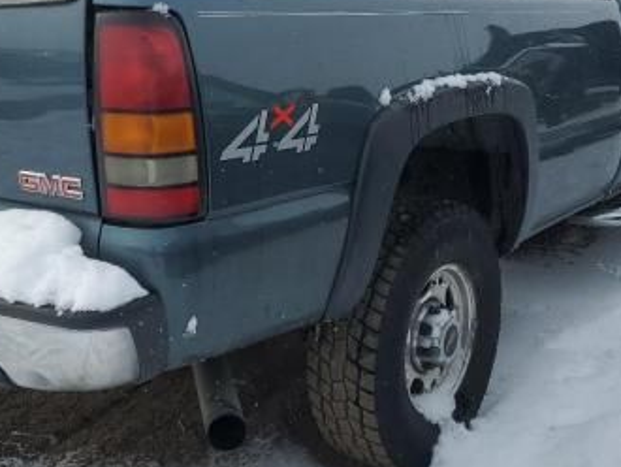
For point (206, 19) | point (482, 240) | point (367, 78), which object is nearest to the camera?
point (206, 19)

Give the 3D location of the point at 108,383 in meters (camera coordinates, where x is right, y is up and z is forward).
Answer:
(-0.41, -0.30, 1.72)

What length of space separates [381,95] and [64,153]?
83 cm

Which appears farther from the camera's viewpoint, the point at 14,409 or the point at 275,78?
the point at 14,409

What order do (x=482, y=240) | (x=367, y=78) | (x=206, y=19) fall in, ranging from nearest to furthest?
(x=206, y=19) < (x=367, y=78) < (x=482, y=240)

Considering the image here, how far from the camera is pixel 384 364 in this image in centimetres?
236

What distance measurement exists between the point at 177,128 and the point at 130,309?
37 centimetres

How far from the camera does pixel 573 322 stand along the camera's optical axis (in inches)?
145

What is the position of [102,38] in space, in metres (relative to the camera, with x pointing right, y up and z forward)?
(-0.42, 0.39, 1.63)

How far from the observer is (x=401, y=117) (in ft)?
7.20

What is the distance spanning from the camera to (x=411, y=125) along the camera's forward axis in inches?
87.9

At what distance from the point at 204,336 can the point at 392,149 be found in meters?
0.71

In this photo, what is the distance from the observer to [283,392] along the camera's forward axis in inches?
124

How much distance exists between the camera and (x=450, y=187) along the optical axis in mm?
2945

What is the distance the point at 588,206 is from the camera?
370cm

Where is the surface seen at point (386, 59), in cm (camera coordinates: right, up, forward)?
(20, 45, 216)

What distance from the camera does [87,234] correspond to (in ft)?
5.73

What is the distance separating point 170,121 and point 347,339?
925mm

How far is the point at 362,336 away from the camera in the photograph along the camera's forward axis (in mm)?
2323

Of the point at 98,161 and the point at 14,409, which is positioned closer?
the point at 98,161

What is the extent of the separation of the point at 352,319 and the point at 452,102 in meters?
0.67

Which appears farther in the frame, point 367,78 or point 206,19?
point 367,78

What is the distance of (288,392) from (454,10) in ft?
4.94
